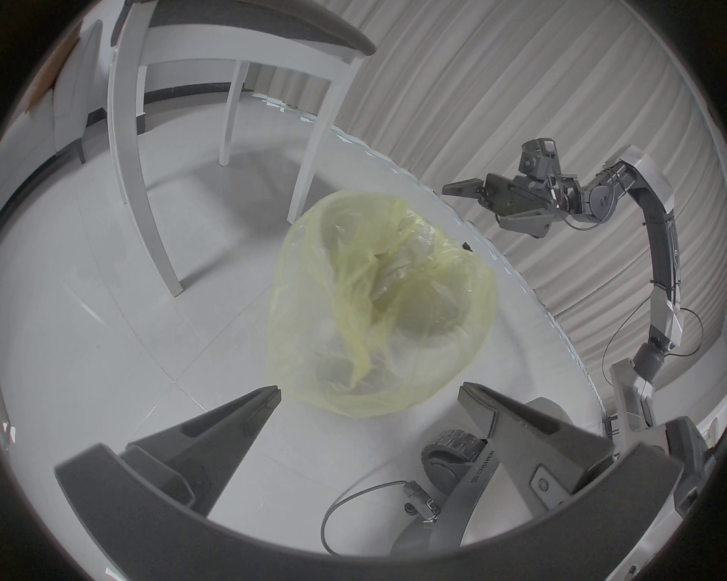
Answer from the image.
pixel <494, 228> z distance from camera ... 1146 millimetres
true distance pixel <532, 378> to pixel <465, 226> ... 998 millimetres
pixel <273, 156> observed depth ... 656 millimetres
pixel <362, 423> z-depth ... 316 millimetres
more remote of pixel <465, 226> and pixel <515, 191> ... pixel <465, 226>
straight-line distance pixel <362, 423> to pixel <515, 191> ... 438 millimetres
